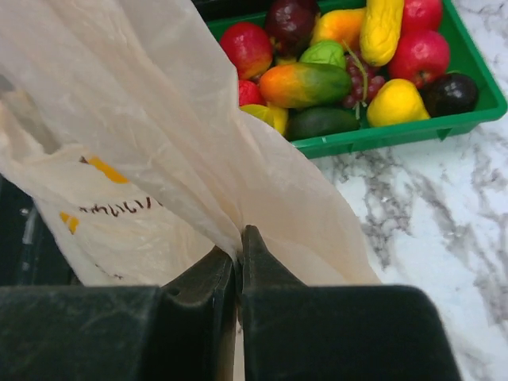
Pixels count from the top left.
Operator: Give the red apple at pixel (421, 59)'s location relative to the fingertip point as (x, y, z) in cm; axes follow the camera with x right, y down, z forward.
Robot: (22.0, -19.1, 25.1)
